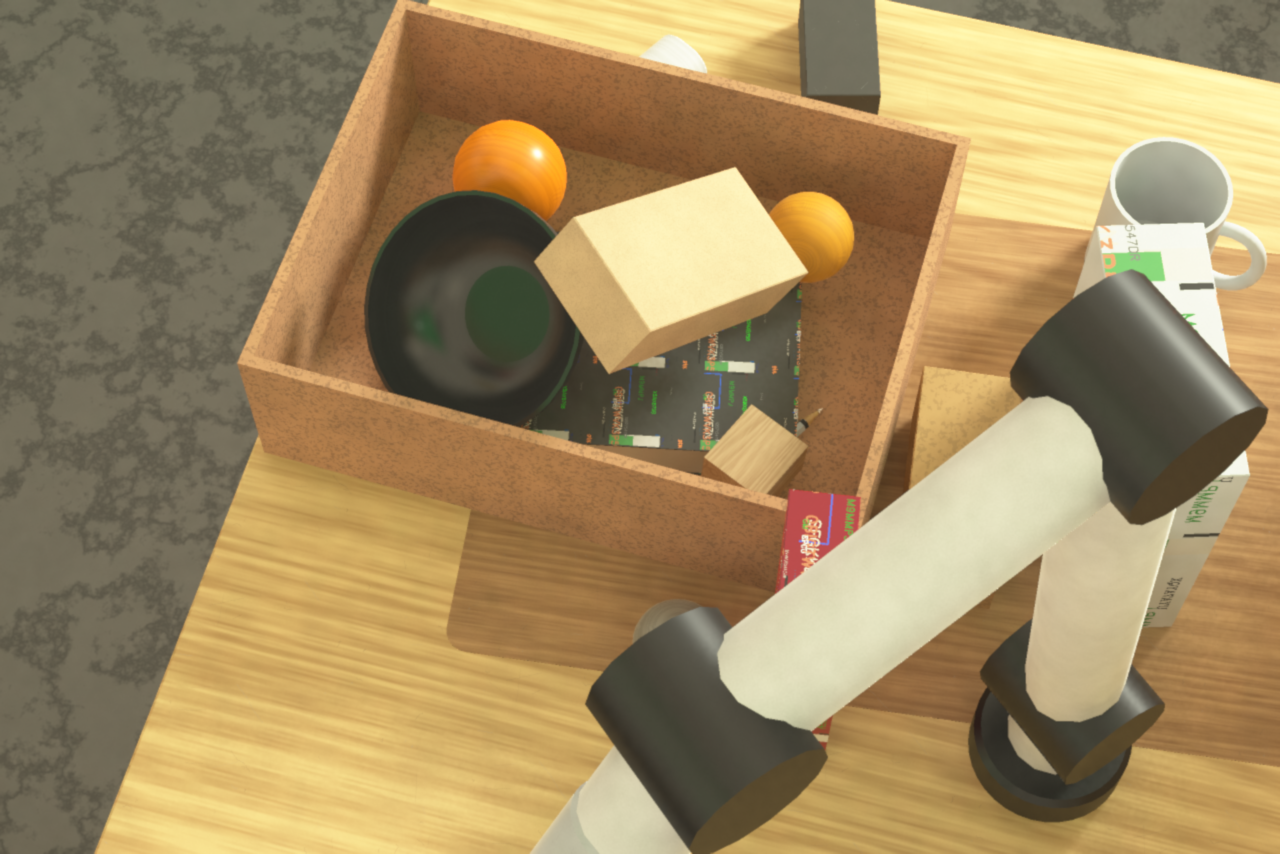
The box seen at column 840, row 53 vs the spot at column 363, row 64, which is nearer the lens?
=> The box seen at column 840, row 53.
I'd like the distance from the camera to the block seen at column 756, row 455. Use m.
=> Around 1.46 metres.
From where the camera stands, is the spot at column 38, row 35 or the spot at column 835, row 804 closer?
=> The spot at column 835, row 804.
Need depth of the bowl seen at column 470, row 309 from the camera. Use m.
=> Around 1.53 metres.
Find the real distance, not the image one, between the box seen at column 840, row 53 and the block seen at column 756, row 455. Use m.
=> Around 0.34 metres.
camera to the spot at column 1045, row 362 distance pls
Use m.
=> Around 0.97 metres.
